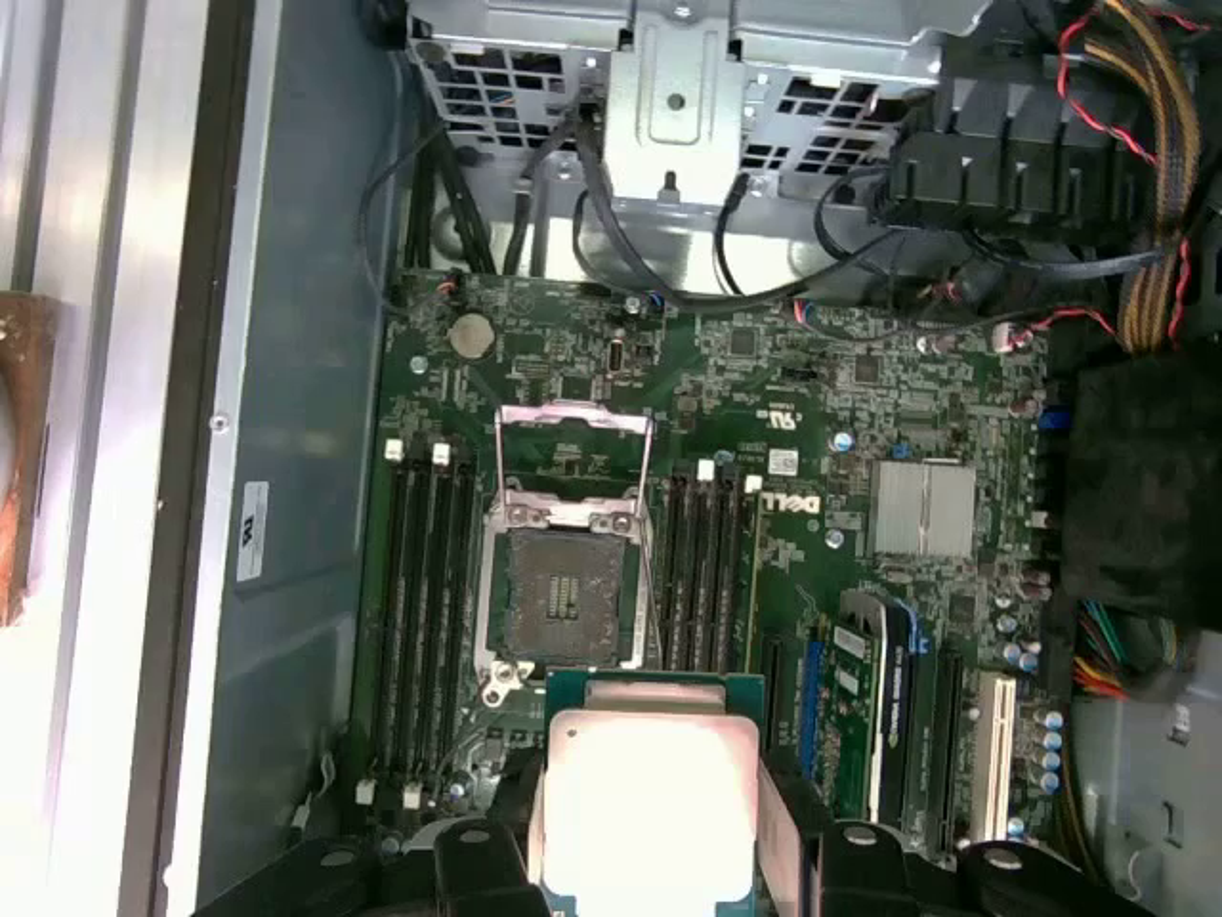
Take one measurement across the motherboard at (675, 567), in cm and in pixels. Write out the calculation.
Real size ≈ 30.6 cm
Edge pixels: (368, 545), (1049, 595)
Size in the image = √((1049 − 368)² + (595 − 545)²) = 683 px
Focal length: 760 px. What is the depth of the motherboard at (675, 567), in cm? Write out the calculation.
Depth = focal length × real size ÷ size in the image = 760 × 30.6 ÷ 683 = 34.0 cm
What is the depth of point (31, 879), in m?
0.35
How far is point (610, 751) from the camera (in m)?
0.15
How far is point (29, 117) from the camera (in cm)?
36.2
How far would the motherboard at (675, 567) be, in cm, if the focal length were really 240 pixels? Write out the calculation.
Depth = focal length × real size ÷ size in the image = 240 × 30.6 ÷ 683 = 10.8 cm
